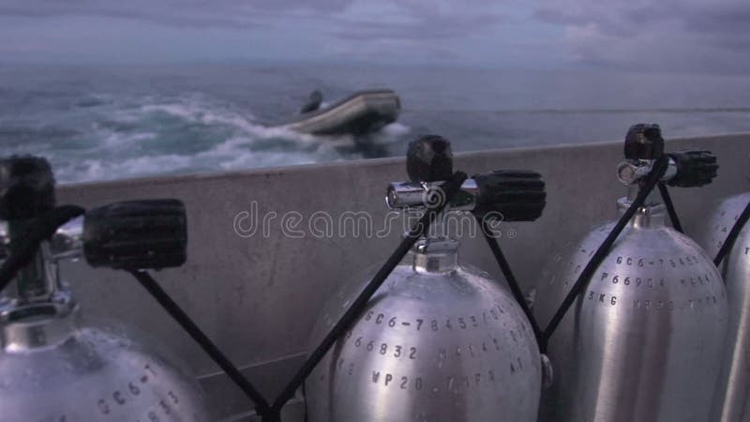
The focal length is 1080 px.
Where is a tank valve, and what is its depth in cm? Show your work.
Location: (480, 196)
Edges: (386, 196), (546, 196)
Size in the image = 546 - 386 = 160 px
Actual size ≈ 12.4 cm
Depth = focal length × actual size / size in the image = 1080 × 12.4 / 160 = 83.7 cm
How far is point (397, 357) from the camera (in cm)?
80.3
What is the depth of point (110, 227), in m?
0.70
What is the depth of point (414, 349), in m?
0.80
